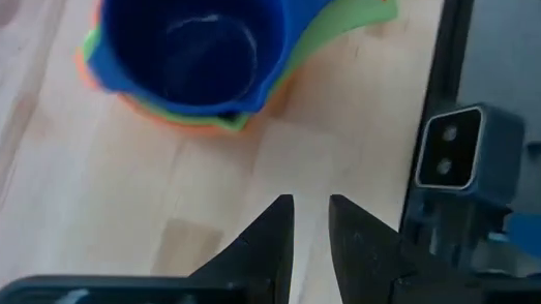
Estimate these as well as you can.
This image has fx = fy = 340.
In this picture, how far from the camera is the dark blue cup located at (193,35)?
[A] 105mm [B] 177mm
B
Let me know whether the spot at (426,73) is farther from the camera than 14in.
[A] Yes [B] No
B
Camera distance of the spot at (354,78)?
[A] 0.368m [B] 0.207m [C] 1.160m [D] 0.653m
B
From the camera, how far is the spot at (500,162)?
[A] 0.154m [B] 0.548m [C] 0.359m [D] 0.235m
A
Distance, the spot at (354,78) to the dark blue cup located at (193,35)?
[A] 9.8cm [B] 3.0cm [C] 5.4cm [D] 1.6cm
A
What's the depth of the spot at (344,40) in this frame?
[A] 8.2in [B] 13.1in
A
